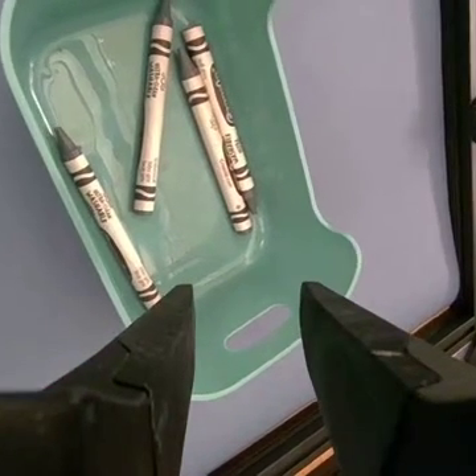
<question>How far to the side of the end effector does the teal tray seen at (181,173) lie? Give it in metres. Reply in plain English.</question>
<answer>0.022 m to the left, roughly.</answer>
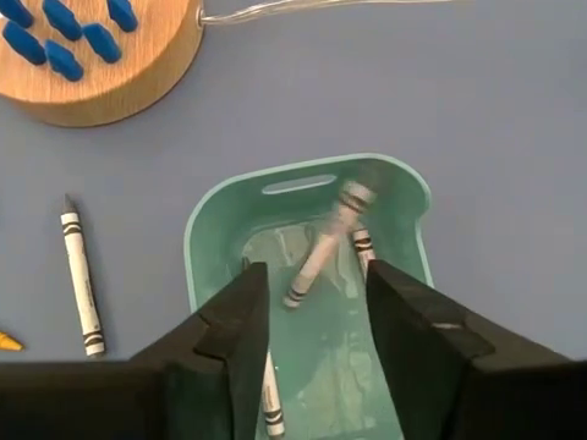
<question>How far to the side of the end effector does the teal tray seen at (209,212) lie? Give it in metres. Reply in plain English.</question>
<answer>0.041 m to the left, roughly.</answer>
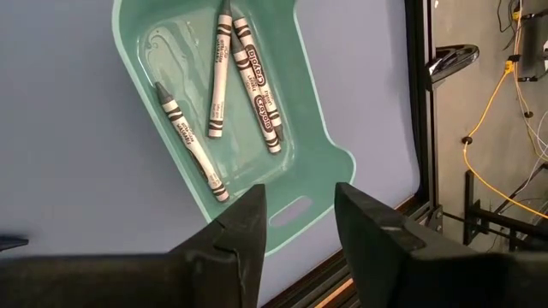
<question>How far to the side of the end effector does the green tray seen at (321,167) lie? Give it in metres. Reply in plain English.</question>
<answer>0.025 m to the right, roughly.</answer>
